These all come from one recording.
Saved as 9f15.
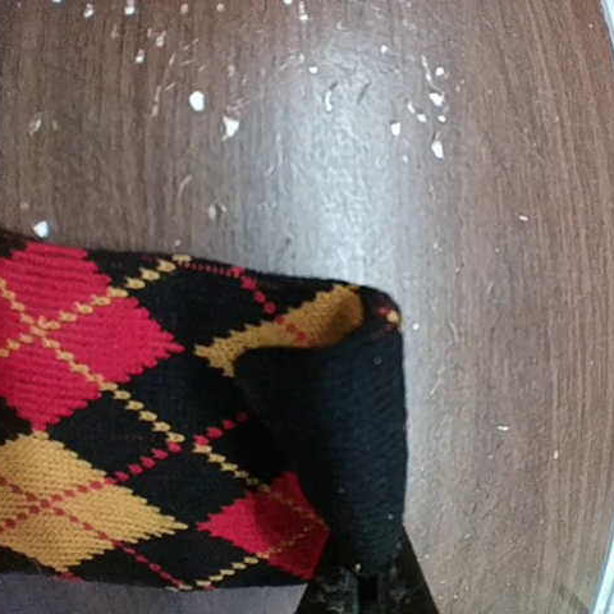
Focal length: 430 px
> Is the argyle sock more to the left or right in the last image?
left
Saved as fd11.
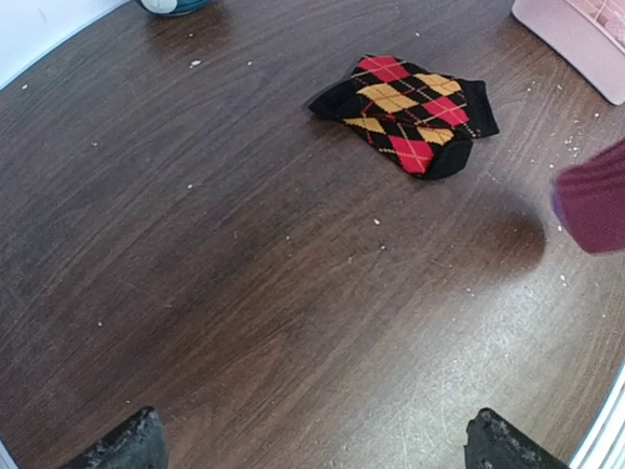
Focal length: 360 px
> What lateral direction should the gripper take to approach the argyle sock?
right
